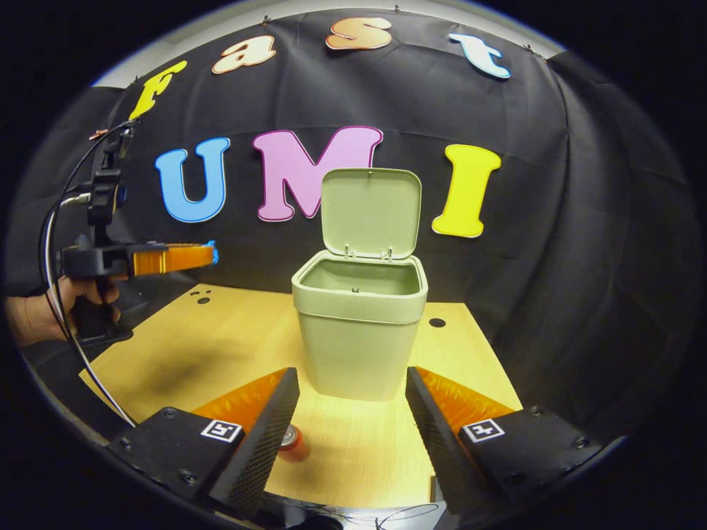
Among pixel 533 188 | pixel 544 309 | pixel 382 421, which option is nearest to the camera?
pixel 382 421

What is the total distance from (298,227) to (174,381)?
22.51 inches

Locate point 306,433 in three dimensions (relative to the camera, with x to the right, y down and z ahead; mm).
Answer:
(-80, 324, 301)

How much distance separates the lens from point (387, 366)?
1.072 ft

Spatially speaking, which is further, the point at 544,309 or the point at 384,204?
the point at 544,309

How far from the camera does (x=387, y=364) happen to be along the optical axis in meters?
0.325

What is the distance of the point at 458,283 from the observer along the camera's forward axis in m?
0.709

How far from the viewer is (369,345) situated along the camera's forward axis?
0.315 meters

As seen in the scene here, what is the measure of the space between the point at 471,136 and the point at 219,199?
0.725 meters

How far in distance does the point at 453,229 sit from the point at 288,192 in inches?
18.25

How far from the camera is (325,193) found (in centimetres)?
43.2

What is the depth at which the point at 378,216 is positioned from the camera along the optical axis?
440 millimetres

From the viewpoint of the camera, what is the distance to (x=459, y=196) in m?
0.554

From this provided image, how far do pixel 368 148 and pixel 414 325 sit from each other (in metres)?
0.476

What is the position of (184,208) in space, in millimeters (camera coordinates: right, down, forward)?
(-549, -215, 609)

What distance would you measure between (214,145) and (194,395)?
0.727m

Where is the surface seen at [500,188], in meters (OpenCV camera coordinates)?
(0.397, -0.238, 0.522)

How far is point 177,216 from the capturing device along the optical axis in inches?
24.47

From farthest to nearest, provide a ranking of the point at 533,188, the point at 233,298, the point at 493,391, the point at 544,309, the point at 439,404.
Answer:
the point at 233,298 > the point at 544,309 > the point at 533,188 > the point at 493,391 > the point at 439,404

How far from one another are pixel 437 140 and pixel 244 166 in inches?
20.26

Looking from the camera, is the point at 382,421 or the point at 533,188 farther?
the point at 533,188

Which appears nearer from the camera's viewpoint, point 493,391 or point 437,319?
point 493,391

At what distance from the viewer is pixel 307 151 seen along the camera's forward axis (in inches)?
21.11
